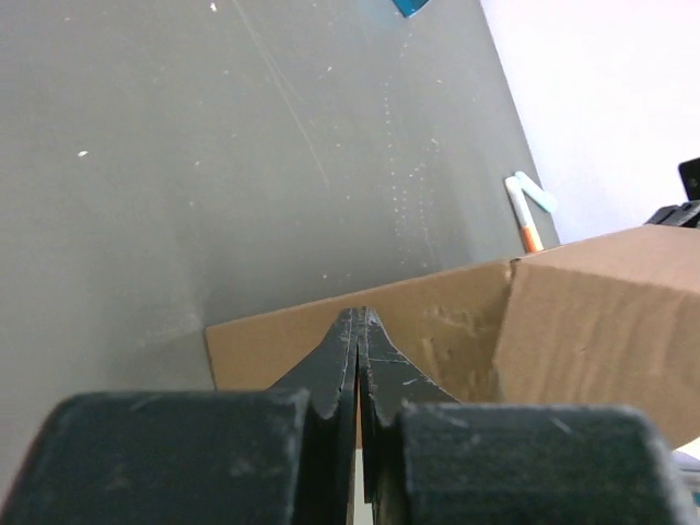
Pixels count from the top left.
> Which of these two is further from the camera: point (21, 393), point (412, 212)?
point (412, 212)
> Which sits in front relative to the camera, point (296, 494) or point (6, 388)?
point (296, 494)
> Is point (341, 238) at a shallower depth than point (439, 63)?
yes
> Depth to point (516, 126), please. (Unit: mm)
~720 millimeters
